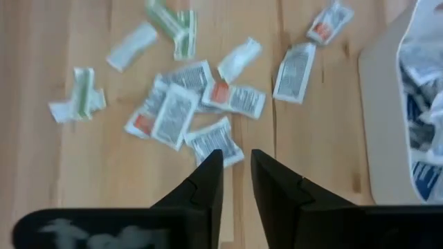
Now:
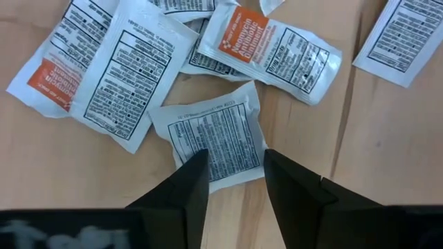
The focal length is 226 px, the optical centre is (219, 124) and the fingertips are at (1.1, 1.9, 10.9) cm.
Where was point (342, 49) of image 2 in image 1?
[265, 92]
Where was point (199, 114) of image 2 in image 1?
[204, 134]
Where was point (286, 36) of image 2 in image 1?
[238, 91]
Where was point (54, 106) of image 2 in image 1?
[143, 133]
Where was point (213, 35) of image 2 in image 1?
[207, 95]
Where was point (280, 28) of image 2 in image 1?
[234, 88]
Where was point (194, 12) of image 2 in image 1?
[198, 87]
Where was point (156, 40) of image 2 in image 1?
[184, 100]
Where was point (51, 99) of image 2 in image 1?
[142, 130]
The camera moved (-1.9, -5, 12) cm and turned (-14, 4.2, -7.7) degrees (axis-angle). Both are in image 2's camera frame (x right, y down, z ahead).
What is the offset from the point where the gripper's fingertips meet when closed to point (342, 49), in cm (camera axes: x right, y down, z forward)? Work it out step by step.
Same point in image 1: (265, 92)
Lens distortion: small
With the camera's turn undone = (265, 92) rotated by (14, -4.2, 7.7) degrees = (258, 39)
Parallax in x = 258 − 342 = -84 px
Pixels from centre = 258 − 219 = 39 px
Depth = (focal length × move right − pixels from centre × move ahead) / parallax = (226 × (-1.9) − 39 × 12) / (-84) = (-429.4 − 468) / (-84) = -897.4 / (-84) = 10.7 cm
Right of the camera = (x − centre x) × depth / focal length = (342 − 219) × 10.7 / 226 = 5.8 cm
Down from the camera = (y − centre y) × depth / focal length = (49 − 124) × 10.7 / 226 = -3.6 cm
Offset = (right, down, depth) − fingertips = (5.8, -3.6, 10.7) − (1.1, 1.9, 10.9) = (4.7, -5.5, -0.2) cm
Between the fingers? no
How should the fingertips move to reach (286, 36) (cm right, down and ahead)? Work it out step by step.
Same point in image 1: (238, 91)
Lens distortion: small
With the camera's turn undone = (238, 91) rotated by (14, -4.2, 7.7) degrees = (230, 34)
Parallax in x = 230 − 286 = -56 px
Pixels from centre = 230 − 219 = 11 px
Depth = (focal length × move right − pixels from centre × move ahead) / parallax = (226 × (-1.9) − 11 × 12) / (-56) = (-429.4 − 132) / (-56) = -561.4 / (-56) = 10.0 cm
Right of the camera = (x − centre x) × depth / focal length = (286 − 219) × 10.0 / 226 = 3.0 cm
Down from the camera = (y − centre y) × depth / focal length = (36 − 124) × 10.0 / 226 = -3.9 cm
Offset = (right, down, depth) − fingertips = (3.0, -3.9, 10.0) − (1.1, 1.9, 10.9) = (1.9, -5.8, -0.9) cm
Between the fingers? no
